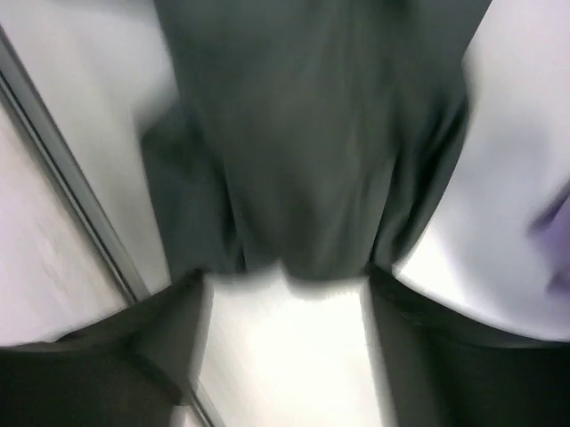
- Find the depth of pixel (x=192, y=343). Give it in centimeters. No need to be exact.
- That's 12 centimeters.
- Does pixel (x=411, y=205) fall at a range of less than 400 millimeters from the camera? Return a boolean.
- true
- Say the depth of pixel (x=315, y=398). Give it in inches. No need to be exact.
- Approximately 10 inches.
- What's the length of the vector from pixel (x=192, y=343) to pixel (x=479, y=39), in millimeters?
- Roughly 249 millimeters in a straight line.
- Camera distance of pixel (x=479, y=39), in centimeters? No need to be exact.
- Maybe 23 centimeters.
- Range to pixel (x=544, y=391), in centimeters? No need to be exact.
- The depth is 5 centimeters.
